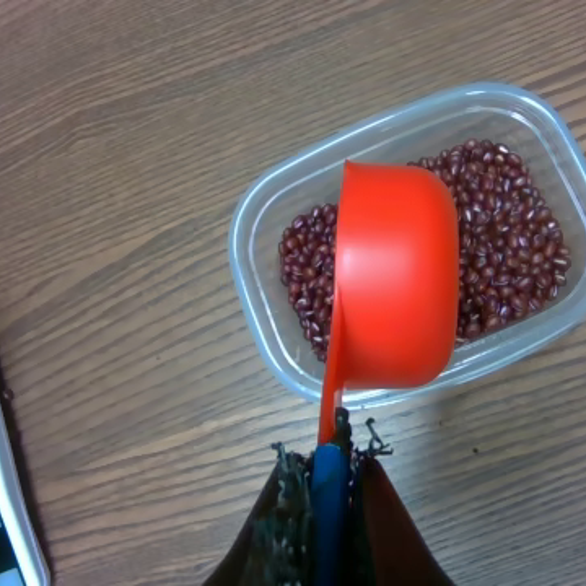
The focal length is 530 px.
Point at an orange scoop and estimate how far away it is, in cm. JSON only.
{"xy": [394, 301], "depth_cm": 9.9}
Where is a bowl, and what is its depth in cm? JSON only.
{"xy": [497, 113], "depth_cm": 23.7}
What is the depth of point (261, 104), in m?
0.33
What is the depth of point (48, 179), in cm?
34.3
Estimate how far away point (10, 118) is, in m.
0.35
